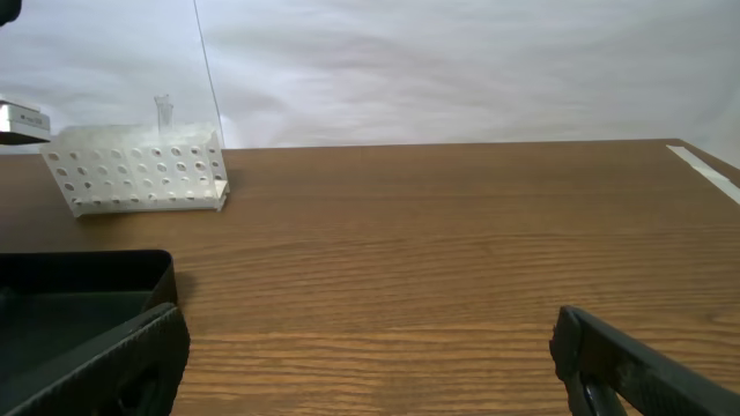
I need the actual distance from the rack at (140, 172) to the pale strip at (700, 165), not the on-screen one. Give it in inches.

Around 30.4 in.

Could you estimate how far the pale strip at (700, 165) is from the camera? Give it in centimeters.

Around 55.8 cm.

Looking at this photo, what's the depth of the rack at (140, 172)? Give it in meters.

Around 0.445 m.

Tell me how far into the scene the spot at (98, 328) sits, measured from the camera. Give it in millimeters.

Around 312 mm.

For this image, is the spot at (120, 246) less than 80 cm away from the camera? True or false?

True.

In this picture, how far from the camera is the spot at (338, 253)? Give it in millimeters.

Around 394 mm.

